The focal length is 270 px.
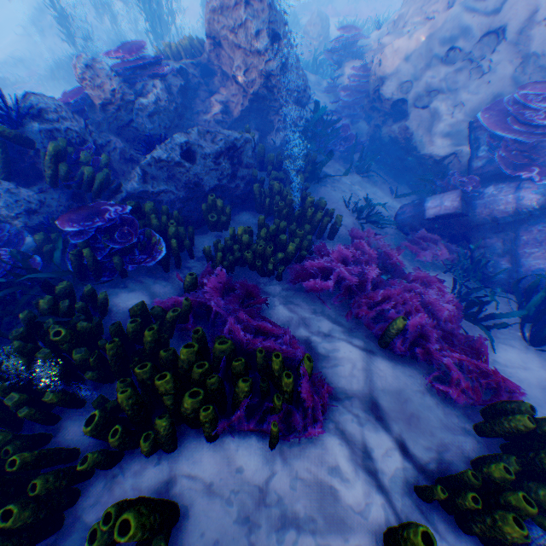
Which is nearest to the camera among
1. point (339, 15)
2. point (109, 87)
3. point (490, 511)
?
point (490, 511)

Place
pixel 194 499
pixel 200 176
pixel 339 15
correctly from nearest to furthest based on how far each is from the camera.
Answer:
1. pixel 194 499
2. pixel 200 176
3. pixel 339 15

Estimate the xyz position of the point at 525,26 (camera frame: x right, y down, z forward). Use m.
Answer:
(5.96, -5.84, 6.46)

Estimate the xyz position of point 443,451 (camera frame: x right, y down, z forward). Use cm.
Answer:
(167, 176, 268)

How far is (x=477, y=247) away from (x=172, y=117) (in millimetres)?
8002

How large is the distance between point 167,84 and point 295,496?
28.5 feet

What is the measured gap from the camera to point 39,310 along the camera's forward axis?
3.34 m

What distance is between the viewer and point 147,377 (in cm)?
263

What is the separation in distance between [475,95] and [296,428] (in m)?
9.01

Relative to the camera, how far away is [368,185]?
8812mm

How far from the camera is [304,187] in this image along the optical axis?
6.98 metres

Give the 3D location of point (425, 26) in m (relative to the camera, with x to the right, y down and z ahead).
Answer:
(4.24, -6.85, 7.60)

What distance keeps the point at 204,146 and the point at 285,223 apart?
7.44 ft

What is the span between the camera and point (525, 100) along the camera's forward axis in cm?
553

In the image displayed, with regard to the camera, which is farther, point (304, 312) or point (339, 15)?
point (339, 15)

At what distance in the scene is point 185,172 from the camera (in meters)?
5.23

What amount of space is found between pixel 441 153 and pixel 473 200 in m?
1.80

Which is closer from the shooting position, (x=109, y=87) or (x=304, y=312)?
(x=304, y=312)

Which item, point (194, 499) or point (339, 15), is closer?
point (194, 499)

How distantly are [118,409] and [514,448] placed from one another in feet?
13.1

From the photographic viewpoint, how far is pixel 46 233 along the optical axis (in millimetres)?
4617

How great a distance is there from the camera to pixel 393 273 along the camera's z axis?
217 inches

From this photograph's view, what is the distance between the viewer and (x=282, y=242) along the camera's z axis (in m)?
4.94
